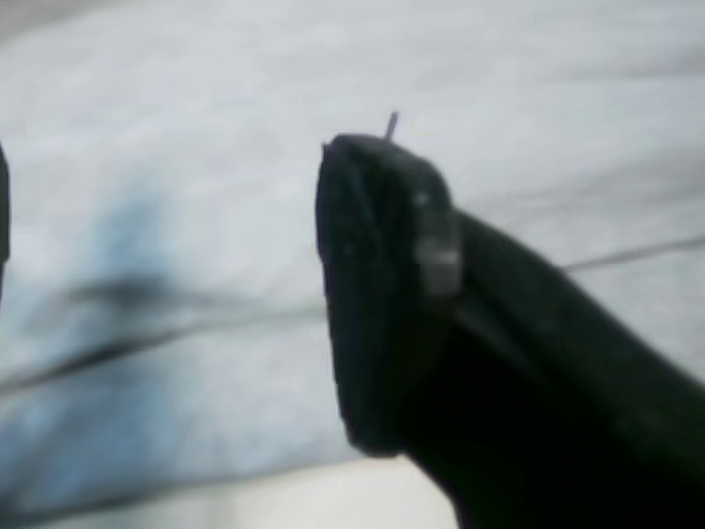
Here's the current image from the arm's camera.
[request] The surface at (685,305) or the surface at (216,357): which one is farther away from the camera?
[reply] the surface at (685,305)
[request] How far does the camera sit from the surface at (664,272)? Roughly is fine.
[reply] about 275 mm
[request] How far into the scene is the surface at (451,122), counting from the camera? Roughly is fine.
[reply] about 242 mm
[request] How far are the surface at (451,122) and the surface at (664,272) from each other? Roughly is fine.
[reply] about 90 mm
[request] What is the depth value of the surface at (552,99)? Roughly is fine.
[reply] about 258 mm
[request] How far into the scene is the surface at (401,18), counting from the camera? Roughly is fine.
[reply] about 241 mm
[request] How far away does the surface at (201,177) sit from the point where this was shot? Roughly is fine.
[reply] about 208 mm
